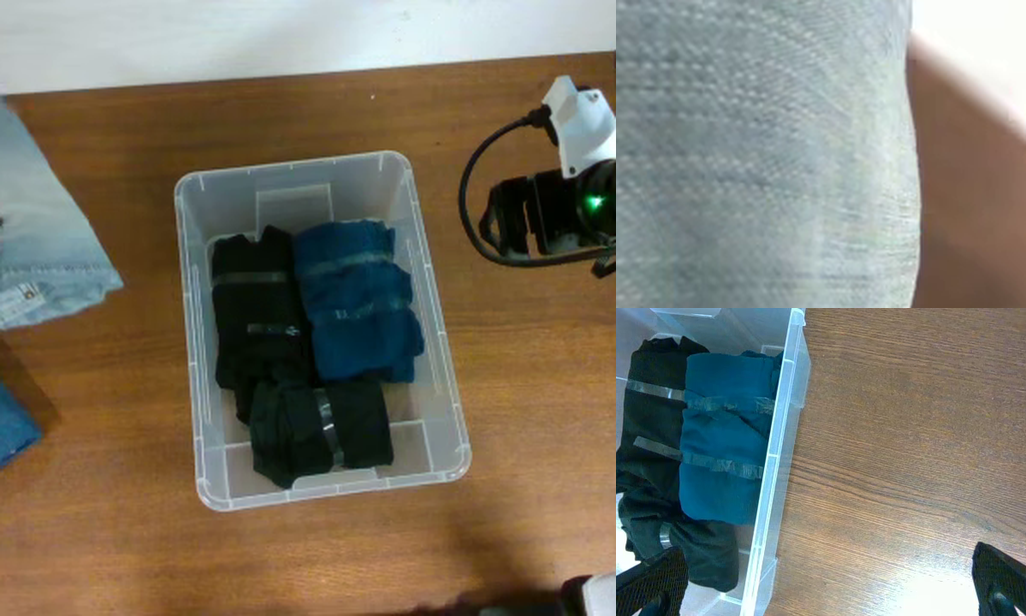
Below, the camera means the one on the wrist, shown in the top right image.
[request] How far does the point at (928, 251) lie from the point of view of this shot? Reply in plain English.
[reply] From the viewpoint of this photo, the point at (928, 251) is 463 mm away.
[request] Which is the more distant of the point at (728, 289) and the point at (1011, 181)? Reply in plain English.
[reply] As for the point at (728, 289) and the point at (1011, 181), the farther away is the point at (1011, 181).
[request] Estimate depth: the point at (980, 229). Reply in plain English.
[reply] Along the camera's viewing axis, the point at (980, 229) is 506 mm out.
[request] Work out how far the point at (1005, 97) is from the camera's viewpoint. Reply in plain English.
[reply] Measured from the camera, the point at (1005, 97) is 556 mm away.
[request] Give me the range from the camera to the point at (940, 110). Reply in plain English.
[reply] In camera coordinates, the point at (940, 110) has a depth of 520 mm.
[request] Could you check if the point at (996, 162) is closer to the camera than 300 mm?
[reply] No
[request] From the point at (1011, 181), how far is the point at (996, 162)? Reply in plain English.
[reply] The direct distance between the point at (1011, 181) and the point at (996, 162) works out to 22 mm.
